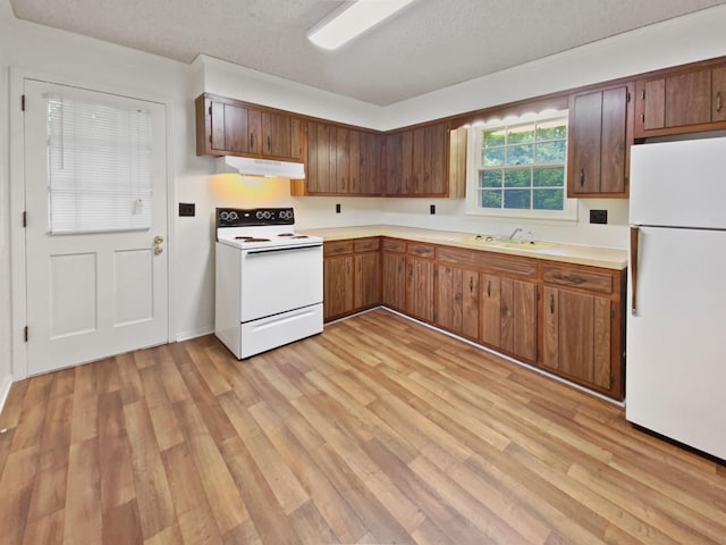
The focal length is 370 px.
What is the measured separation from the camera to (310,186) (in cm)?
386

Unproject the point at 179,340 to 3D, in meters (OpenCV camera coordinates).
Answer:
(-1.66, 0.61, 3.35)

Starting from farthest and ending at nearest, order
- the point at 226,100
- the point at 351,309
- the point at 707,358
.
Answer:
the point at 351,309 > the point at 226,100 > the point at 707,358

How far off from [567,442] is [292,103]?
350 cm

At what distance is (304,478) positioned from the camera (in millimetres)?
1736

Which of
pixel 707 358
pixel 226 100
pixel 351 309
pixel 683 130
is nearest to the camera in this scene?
pixel 707 358

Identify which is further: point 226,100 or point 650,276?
point 226,100

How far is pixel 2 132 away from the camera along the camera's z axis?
238cm

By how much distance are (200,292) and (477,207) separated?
290cm

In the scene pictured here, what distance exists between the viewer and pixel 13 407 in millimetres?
2275

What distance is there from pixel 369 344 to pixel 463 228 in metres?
1.67

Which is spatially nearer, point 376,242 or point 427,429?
point 427,429

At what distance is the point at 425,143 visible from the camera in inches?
157

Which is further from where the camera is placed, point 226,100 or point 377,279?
point 377,279

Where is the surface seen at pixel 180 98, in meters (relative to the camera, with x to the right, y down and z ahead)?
(-1.56, -1.49, 3.16)

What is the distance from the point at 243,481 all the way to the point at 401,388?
1.19m

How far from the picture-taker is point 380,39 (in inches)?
105

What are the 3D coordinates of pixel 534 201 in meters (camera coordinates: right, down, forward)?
(1.59, -0.66, 3.43)

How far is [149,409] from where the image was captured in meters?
2.29

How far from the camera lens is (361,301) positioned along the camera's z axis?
161 inches

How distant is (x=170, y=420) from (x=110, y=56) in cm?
270

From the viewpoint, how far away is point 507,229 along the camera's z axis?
3.60 m

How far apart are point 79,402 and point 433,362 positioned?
244 centimetres
